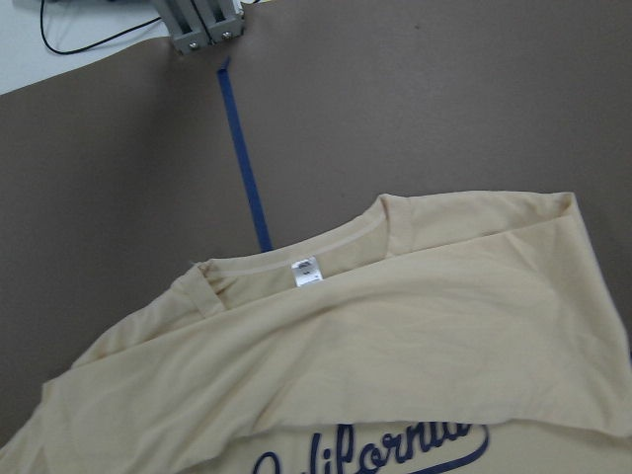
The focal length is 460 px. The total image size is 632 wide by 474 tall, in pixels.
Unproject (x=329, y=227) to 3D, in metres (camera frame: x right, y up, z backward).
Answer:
(0.010, 0.007, -0.380)

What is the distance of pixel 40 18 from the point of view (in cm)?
60.6

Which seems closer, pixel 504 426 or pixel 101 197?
pixel 504 426

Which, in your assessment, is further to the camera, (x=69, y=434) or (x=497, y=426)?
(x=69, y=434)

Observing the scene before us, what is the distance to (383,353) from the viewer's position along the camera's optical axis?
0.35m

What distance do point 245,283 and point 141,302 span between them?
0.295 feet

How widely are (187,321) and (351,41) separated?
0.951 ft

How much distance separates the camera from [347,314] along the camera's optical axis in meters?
0.36

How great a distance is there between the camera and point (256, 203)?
0.39 m

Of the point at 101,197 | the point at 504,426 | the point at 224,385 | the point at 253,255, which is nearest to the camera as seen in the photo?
the point at 504,426

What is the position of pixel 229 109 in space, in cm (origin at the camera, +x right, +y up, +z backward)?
(-8.1, 11.7, -42.2)

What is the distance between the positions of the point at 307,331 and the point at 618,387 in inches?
8.86

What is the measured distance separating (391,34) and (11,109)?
0.38m

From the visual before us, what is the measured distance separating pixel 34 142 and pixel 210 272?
22.7cm

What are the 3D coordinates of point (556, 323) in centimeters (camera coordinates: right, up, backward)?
(17.7, -6.5, -33.8)

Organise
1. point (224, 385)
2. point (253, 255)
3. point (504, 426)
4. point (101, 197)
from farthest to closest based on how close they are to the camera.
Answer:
point (101, 197), point (253, 255), point (224, 385), point (504, 426)

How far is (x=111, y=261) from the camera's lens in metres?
0.40

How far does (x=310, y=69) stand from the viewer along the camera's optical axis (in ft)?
1.38

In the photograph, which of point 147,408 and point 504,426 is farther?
point 147,408

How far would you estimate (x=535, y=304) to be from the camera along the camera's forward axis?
34.4 centimetres

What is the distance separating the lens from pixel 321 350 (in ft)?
1.16

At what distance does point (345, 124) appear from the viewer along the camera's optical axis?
0.40 metres

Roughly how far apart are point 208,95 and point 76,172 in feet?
0.47
